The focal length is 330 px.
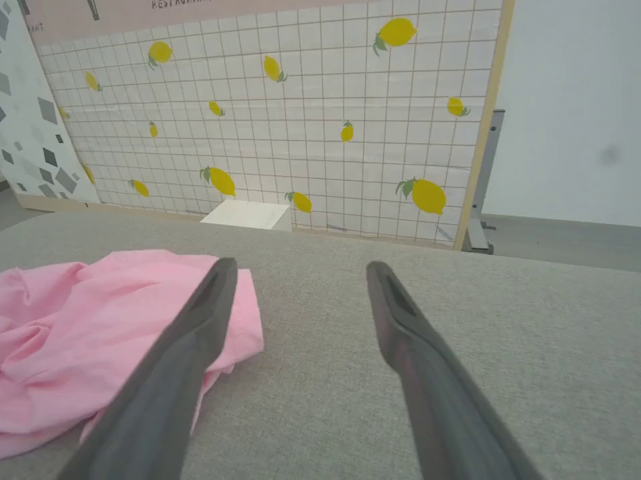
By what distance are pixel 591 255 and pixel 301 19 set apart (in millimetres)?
954

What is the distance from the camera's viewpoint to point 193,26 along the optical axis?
0.758 metres

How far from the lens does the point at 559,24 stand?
28.28 inches

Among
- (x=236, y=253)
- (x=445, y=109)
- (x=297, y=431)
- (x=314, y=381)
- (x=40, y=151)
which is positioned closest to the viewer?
(x=297, y=431)

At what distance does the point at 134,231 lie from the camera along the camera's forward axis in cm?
42.7

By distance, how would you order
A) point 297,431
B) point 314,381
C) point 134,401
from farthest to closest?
point 314,381, point 297,431, point 134,401

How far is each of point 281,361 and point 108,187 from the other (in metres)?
1.204

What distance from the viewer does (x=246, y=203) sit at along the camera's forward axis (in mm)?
988

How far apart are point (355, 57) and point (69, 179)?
1.152 metres

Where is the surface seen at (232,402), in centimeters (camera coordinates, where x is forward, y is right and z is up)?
(21.2, -5.8, -10.7)

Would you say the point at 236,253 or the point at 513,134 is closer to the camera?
the point at 236,253

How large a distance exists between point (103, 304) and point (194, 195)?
88.5 centimetres

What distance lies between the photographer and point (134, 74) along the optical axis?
86.4 centimetres

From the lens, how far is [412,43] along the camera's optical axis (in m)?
0.672

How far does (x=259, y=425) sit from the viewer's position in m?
0.199

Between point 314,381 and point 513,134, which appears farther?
point 513,134

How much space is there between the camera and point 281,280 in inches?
12.64

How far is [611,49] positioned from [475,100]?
0.322 metres

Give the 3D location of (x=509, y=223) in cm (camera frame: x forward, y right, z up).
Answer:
(98.5, 53.5, 4.7)

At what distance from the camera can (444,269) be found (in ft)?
1.106

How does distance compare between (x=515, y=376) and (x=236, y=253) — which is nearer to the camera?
(x=515, y=376)

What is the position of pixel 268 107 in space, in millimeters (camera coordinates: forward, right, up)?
(820, -132, 335)

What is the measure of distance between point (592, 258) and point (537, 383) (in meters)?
0.901
